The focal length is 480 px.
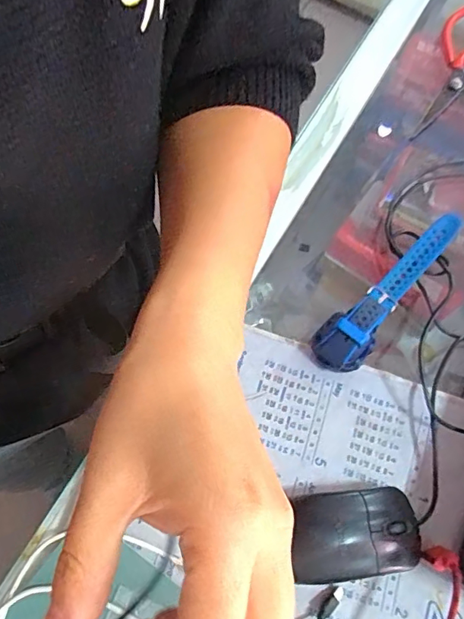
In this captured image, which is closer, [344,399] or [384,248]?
[344,399]

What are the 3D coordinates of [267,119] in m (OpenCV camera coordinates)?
(0.015, -0.091, 0.267)

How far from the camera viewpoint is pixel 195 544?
4.74 inches

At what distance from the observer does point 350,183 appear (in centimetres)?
77.9

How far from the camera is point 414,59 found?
698mm

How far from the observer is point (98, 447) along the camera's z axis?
0.142 metres

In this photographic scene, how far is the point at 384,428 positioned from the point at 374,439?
0.48 inches

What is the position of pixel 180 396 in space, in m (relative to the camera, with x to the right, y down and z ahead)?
(-0.017, 0.029, 0.150)

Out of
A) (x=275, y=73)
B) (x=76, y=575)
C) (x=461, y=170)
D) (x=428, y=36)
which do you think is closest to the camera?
(x=76, y=575)

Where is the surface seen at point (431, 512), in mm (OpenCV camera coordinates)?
(138, 145, 330)

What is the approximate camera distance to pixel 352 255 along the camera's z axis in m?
0.594

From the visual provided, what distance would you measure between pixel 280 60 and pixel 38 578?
0.336 meters

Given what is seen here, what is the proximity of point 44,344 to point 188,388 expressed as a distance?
21.3cm

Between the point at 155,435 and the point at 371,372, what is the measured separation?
10.88 inches

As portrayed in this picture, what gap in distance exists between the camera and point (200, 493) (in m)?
0.124

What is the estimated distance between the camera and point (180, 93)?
25.4 cm

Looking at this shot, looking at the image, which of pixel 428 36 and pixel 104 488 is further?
pixel 428 36

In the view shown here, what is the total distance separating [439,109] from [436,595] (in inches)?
16.69

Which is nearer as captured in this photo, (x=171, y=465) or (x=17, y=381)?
(x=171, y=465)

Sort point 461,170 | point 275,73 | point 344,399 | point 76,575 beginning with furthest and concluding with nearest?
1. point 461,170
2. point 344,399
3. point 275,73
4. point 76,575

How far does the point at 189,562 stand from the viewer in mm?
121

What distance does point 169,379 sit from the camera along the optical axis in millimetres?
154

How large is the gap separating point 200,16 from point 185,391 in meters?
0.177
